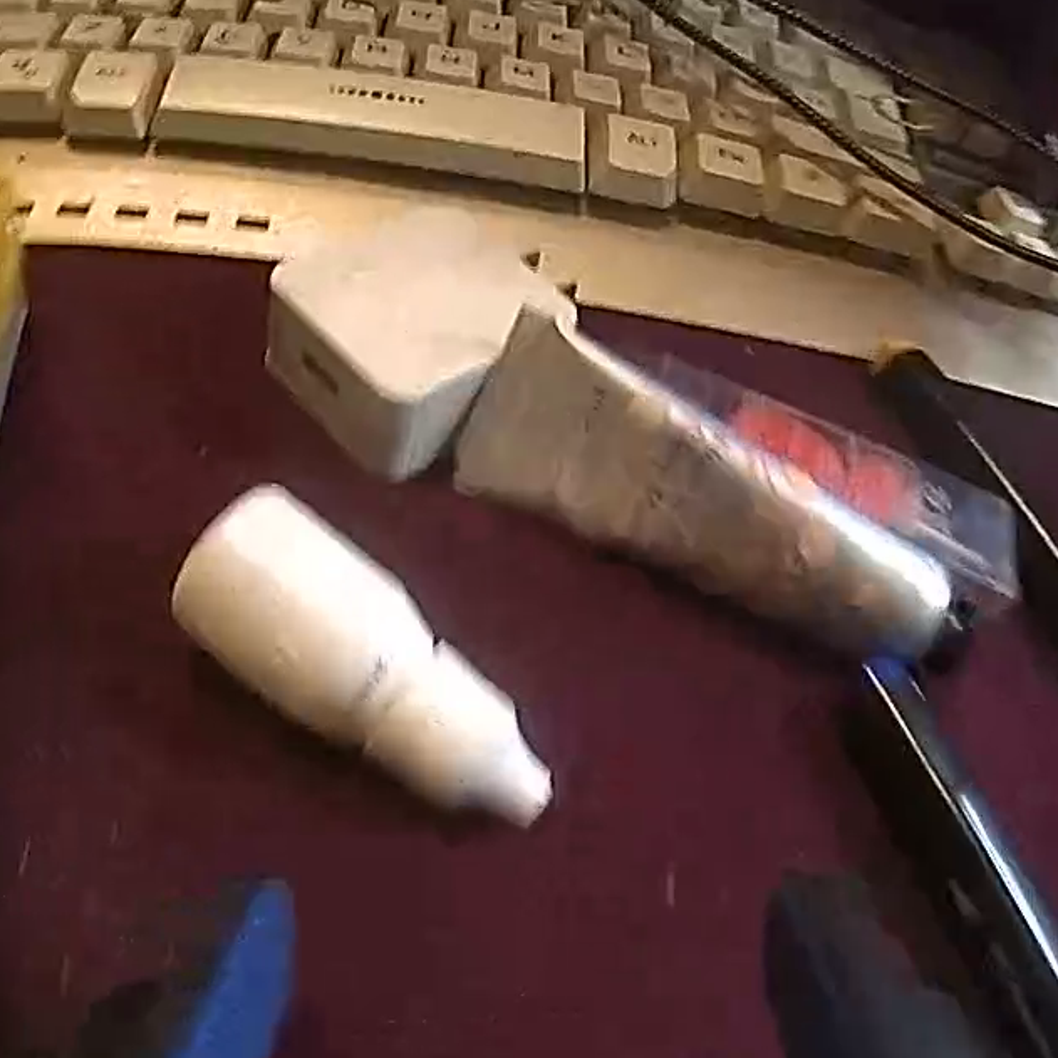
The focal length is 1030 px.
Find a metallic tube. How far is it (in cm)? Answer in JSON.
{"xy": [698, 485], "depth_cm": 18.2}
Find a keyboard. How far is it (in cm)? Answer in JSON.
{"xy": [344, 62], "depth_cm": 22.6}
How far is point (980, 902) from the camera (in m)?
0.161
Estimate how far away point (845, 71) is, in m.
0.265
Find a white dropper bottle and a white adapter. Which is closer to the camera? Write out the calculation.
White dropper bottle: at (344, 644), depth ≈ 14.7 cm
White adapter: at (386, 349), depth ≈ 18.1 cm
Comparison: 14.7 < 18.1
Closer to the camera: white dropper bottle
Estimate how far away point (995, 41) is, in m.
0.268
